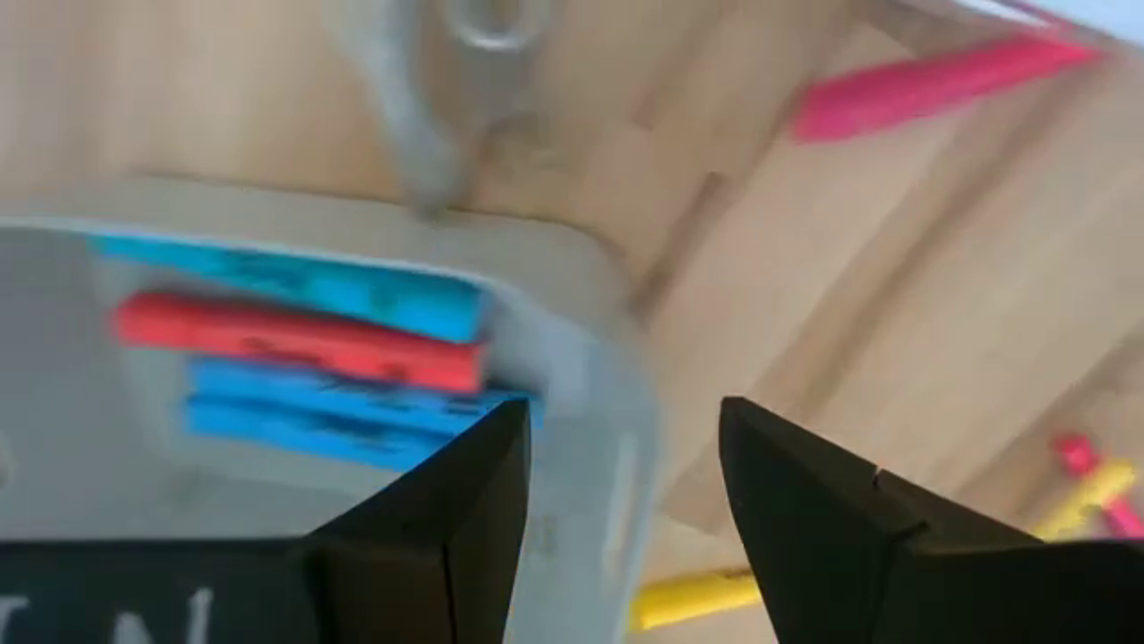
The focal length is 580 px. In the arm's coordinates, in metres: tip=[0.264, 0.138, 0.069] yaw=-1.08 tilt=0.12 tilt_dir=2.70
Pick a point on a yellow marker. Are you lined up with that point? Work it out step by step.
Yellow marker: at (1110, 480)
Going straight down, the gripper lands at: (634, 280)
Gap right in the image ≈ 0.159 m
Gap up in the image ≈ -0.063 m
Image right, in the arm's axes = (cos(yaw), sin(yaw)) = (cos(-1.08), sin(-1.08)) = (0.471, -0.882)
Image up, in the arm's axes = (-sin(yaw), cos(yaw)) = (0.882, 0.471)
Move = gap right × image right + gap up × image up = 0.159 × (0.471, -0.882) + (-0.063) × (0.882, 0.471) = (0.019, -0.170) m
Goal = tip + move = (0.264, 0.138) + (0.019, -0.170) = (0.283, -0.032) m
Distance to move = √(0.019² + (-0.170)²) = 0.171 m
Lined up (within 0.02 m)? 0.171 ≥ 0.02, so no
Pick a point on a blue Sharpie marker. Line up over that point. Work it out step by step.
Blue Sharpie marker: at (438, 412)
Going straight down, the gripper lands at: (634, 280)
Gap right in the image ≈ -0.063 m
Gap up in the image ≈ -0.042 m
Image right, in the arm's axes = (cos(yaw), sin(yaw)) = (cos(-1.08), sin(-1.08)) = (0.471, -0.882)
Image up, in the arm's axes = (-sin(yaw), cos(yaw)) = (0.882, 0.471)
Move = gap right × image right + gap up × image up = -0.063 × (0.471, -0.882) + (-0.042) × (0.882, 0.471) = (-0.067, 0.036) m
Goal = tip + move = (0.264, 0.138) + (-0.067, 0.036) = (0.197, 0.174) m
Distance to move = √((-0.067)² + 0.036²) = 0.076 m
Lined up to begin with (within 0.02 m)? 0.076 ≥ 0.02, so no
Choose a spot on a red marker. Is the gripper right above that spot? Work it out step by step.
Red marker: at (165, 321)
Going straight down, the gripper lands at: (634, 280)
Gap right in the image ≈ -0.148 m
Gap up in the image ≈ -0.009 m
Image right, in the arm's axes = (cos(yaw), sin(yaw)) = (cos(-1.08), sin(-1.08)) = (0.471, -0.882)
Image up, in the arm's axes = (-sin(yaw), cos(yaw)) = (0.882, 0.471)
Move = gap right × image right + gap up × image up = -0.148 × (0.471, -0.882) + (-0.009) × (0.882, 0.471) = (-0.078, 0.126) m
Goal = tip + move = (0.264, 0.138) + (-0.078, 0.126) = (0.186, 0.264) m
Distance to move = √((-0.078)² + 0.126²) = 0.148 m
Lined up (within 0.02 m)? 0.148 ≥ 0.02, so no
